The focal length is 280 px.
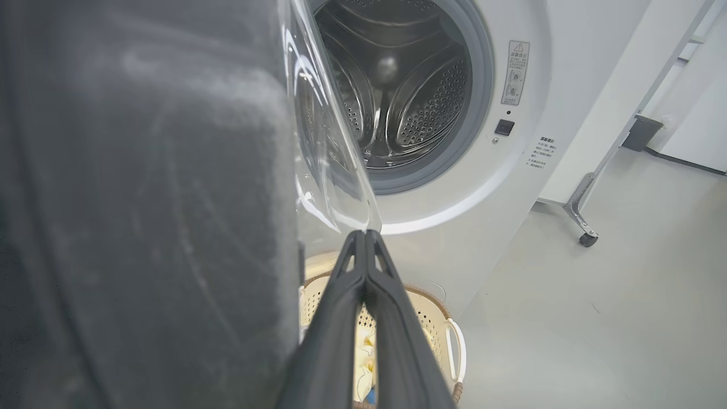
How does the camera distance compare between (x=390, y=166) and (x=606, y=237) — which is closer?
(x=390, y=166)

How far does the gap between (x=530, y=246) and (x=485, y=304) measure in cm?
38.9

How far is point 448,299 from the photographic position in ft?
2.01

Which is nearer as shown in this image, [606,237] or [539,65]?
[539,65]

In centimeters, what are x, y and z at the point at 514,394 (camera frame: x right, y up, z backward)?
(31.3, -40.5, -56.0)

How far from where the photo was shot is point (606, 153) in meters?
1.04

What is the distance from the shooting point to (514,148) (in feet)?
1.37

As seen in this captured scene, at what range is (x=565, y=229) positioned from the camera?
1145 millimetres

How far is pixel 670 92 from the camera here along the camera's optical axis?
8.390 ft

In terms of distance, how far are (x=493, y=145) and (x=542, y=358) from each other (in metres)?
0.55

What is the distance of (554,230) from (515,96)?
0.97 m

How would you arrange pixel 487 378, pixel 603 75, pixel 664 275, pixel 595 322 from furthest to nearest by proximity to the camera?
1. pixel 664 275
2. pixel 595 322
3. pixel 487 378
4. pixel 603 75

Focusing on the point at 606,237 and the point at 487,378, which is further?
the point at 606,237

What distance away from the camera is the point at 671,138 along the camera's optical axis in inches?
98.80

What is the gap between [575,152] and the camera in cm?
104.4

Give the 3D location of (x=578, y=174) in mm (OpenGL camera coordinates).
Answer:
(861, 89, -1097)

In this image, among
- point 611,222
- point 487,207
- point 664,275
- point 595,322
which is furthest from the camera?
point 611,222

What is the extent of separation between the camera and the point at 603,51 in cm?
33.1

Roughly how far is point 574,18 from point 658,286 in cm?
113.0

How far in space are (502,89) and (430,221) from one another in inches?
9.45

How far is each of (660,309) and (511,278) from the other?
0.50 meters

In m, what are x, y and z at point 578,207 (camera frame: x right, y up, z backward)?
(0.917, -0.045, -1.170)

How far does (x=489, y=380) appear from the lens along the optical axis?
57.6 cm
